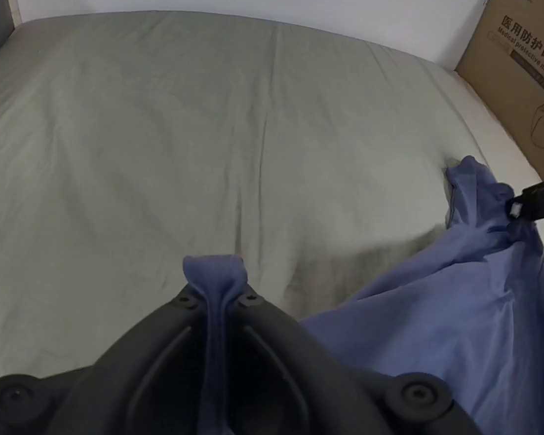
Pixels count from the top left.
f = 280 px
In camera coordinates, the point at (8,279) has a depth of 17 centimeters.
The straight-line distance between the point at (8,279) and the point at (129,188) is 16 centimeters.
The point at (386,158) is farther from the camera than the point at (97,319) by 20 centimeters.
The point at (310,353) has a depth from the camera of 7 centimeters.
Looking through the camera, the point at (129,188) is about 26 centimeters away.
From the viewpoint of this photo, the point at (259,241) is 27 centimeters away.
